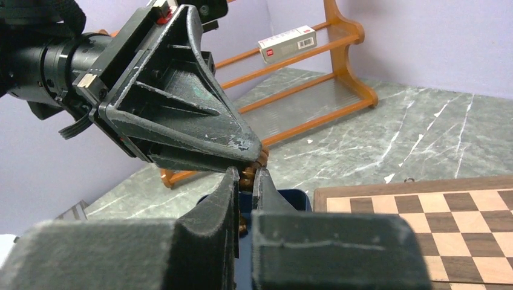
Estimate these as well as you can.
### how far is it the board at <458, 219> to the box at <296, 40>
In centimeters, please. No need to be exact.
About 40 cm

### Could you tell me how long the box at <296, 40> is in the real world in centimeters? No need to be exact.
About 12 cm

